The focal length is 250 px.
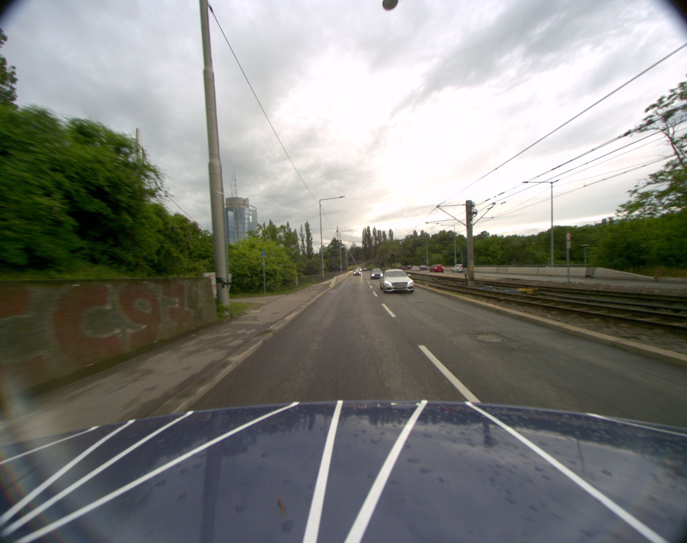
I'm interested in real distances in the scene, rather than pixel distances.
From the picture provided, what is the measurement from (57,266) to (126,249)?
241cm

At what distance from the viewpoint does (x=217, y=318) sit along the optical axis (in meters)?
7.73

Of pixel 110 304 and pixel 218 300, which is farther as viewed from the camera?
pixel 218 300

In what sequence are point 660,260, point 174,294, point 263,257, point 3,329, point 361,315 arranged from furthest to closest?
point 660,260
point 263,257
point 361,315
point 174,294
point 3,329

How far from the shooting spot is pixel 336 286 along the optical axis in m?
24.4

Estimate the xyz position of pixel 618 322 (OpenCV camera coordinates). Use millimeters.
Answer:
(6921, 1296, 6369)

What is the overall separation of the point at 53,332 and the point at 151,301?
173 cm

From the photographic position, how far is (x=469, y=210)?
18960 mm

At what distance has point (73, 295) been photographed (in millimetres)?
3627

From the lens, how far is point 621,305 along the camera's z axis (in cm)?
858

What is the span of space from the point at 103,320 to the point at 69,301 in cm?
59

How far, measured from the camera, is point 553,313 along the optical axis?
8.28 metres

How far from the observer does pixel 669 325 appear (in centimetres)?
641

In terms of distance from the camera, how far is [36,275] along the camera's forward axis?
4.62 metres

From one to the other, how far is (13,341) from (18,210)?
2.35 meters

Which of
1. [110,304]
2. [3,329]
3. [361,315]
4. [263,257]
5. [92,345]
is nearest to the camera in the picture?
[3,329]

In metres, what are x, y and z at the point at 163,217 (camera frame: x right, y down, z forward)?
(-6.34, -1.88, 8.69)

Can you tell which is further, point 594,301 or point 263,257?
point 263,257

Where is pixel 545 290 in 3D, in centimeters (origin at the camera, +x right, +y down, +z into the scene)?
(1081, 104, 1353)

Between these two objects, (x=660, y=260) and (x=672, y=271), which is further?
(x=660, y=260)

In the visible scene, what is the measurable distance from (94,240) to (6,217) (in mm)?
1975

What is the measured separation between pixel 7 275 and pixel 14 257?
0.72 metres

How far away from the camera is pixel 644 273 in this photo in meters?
20.6
